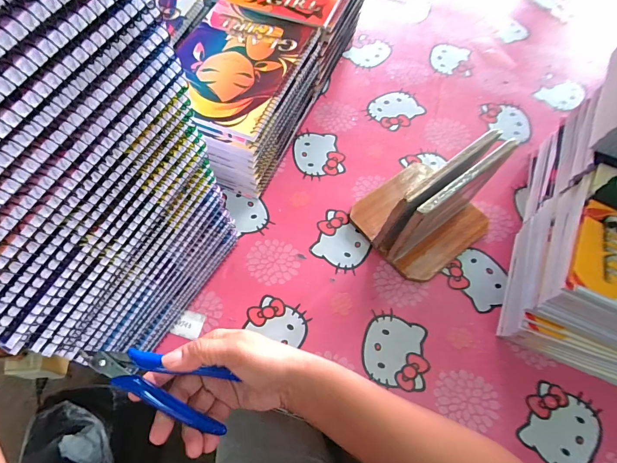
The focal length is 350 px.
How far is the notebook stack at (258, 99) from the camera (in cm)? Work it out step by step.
Edge pixels: (248, 10), (248, 197)
Physical span: about 25.8 cm
Apparent span = 197 - 10 = 187 px
Distance from the camera = focal length * physical span / apparent span = 350 * 25.8 / 187 = 48.3 cm
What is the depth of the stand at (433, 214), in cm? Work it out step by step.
Edge pixels: (379, 253), (516, 140)
Physical span: about 21.2 cm
Apparent span = sqrt((516 - 379)^2 + (253 - 140)^2) = 178 px
Distance from the camera = focal length * physical span / apparent span = 350 * 21.2 / 178 = 41.7 cm
